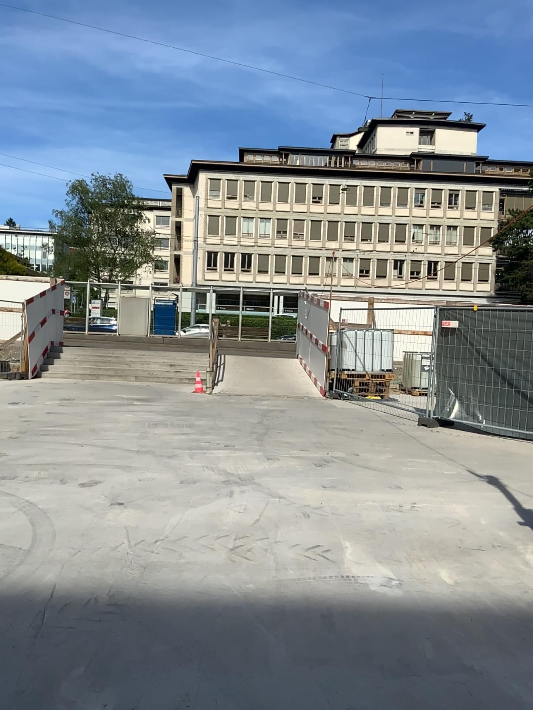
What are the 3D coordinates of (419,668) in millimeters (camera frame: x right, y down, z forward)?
(736, 1538, 2832)

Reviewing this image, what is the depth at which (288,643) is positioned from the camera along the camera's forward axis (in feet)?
9.84

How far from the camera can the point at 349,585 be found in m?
3.66

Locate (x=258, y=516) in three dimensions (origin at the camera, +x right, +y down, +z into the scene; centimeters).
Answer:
(-6, 137, 481)

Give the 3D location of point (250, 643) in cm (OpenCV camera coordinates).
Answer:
(-8, 149, 298)

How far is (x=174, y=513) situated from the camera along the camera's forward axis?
4797 mm

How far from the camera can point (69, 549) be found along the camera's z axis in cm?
398

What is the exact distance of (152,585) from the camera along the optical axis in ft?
11.5

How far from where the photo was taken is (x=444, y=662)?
2885 mm

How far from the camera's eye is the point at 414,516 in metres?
5.00

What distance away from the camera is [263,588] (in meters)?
3.57

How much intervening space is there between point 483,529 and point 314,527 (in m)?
1.37

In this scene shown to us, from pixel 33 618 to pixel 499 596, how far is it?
268 cm

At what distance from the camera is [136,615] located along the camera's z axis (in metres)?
3.16
